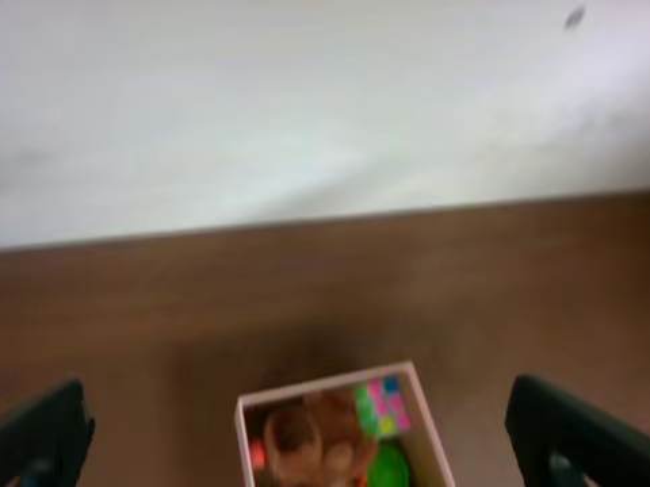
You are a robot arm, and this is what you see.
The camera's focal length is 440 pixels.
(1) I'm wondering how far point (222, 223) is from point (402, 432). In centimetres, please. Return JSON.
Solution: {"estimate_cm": 35}
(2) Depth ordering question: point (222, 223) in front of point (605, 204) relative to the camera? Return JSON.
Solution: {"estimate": true}
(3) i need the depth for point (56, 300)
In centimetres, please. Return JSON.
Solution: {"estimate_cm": 53}
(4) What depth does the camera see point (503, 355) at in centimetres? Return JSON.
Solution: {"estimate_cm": 62}
